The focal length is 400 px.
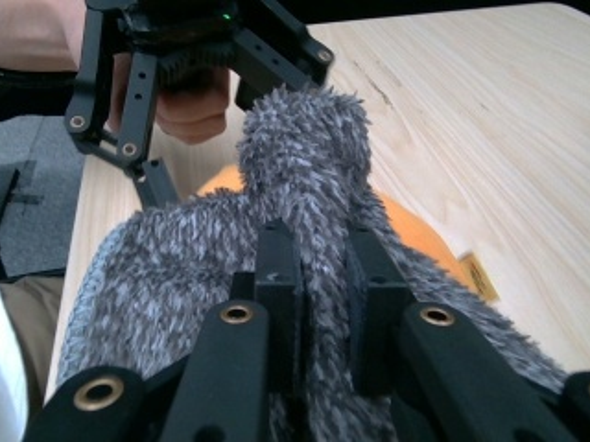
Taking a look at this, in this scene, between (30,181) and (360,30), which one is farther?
(30,181)

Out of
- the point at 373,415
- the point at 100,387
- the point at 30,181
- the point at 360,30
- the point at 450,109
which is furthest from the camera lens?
the point at 30,181

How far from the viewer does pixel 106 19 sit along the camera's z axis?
16.4 centimetres

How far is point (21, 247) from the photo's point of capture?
106.3 cm

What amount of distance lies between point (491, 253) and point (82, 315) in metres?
0.231

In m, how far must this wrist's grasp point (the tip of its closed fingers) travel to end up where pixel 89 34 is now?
0.131

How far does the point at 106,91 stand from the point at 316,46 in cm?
9.7

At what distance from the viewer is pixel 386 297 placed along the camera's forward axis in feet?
0.237

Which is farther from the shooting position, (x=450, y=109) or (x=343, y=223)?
(x=450, y=109)

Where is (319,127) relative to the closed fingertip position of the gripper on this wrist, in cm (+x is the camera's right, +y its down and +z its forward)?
(0.4, -3.3, 0.3)

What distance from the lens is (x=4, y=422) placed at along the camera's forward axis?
0.233 metres

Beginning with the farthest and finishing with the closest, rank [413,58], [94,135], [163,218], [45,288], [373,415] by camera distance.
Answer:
[413,58], [45,288], [94,135], [163,218], [373,415]

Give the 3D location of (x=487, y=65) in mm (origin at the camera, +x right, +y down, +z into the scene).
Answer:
(200, -162, 427)

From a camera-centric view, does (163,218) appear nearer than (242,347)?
No

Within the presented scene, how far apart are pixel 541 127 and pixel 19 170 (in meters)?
1.483

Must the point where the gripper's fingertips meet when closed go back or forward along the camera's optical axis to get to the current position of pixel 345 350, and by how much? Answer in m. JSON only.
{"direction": "back", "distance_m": 0.032}

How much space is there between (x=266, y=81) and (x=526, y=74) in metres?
0.349

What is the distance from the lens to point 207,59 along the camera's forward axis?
0.602 feet

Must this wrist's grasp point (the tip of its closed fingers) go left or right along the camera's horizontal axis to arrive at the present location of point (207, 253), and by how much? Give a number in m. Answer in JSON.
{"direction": "left", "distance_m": 0.023}

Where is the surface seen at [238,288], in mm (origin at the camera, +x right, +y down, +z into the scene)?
(-11, 14, 80)

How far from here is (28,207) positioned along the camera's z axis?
3.851ft

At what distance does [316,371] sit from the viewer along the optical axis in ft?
0.257

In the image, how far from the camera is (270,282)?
0.235 feet

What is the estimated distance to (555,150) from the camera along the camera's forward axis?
324 millimetres

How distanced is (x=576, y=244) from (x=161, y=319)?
0.264 m

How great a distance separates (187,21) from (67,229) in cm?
113.2

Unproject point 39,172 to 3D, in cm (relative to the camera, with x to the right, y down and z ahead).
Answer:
(-85.6, -16.3, 128.8)
